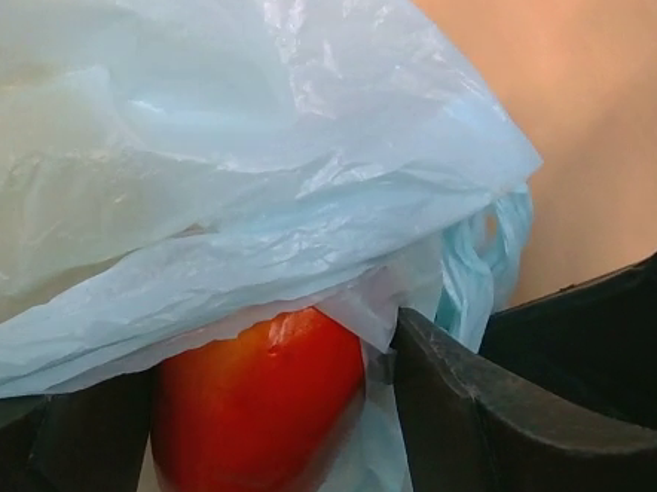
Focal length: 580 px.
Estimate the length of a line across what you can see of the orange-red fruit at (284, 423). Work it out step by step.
Physical span ≈ 4.7 cm
Edge pixels: (159, 473), (360, 394)
Span in the image = √((360 − 159)² + (473 − 394)²) = 216 px
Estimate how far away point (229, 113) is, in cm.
11.6
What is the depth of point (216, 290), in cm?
10.0
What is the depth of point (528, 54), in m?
0.20
